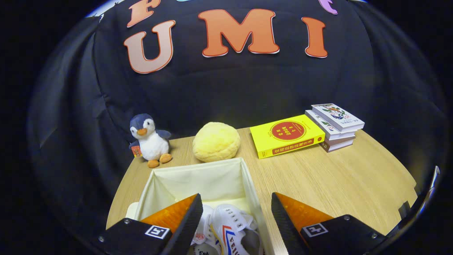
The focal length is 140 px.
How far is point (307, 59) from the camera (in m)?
0.58
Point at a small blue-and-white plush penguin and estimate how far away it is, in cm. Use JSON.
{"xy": [148, 139], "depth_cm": 47.8}
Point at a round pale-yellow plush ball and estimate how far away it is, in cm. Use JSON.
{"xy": [216, 142], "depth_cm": 44.2}
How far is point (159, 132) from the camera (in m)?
0.51
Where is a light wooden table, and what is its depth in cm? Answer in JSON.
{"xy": [338, 179], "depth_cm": 34.9}
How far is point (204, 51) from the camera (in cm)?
53.0
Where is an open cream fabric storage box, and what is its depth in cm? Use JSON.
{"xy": [196, 179], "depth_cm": 28.2}
